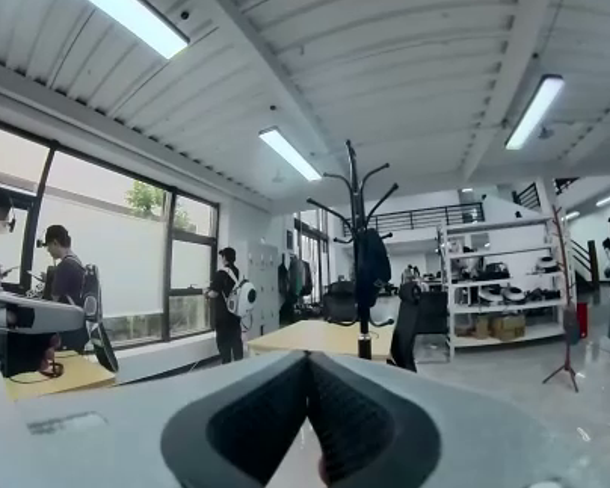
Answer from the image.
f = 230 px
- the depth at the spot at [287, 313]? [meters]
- In this image, the depth of the spot at [287, 313] is roughly 4.663 meters.
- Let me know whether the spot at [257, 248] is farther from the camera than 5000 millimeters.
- No
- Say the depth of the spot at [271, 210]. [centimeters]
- The estimated depth of the spot at [271, 210] from the camera is 457.0 centimeters.
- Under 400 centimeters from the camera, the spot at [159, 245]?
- Yes
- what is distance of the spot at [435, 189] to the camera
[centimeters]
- The estimated depth of the spot at [435, 189] from the camera is 343.1 centimeters.
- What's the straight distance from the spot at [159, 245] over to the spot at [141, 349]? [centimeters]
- A string stretched from the spot at [159, 245] to the spot at [141, 349] would measure 137.1 centimeters.
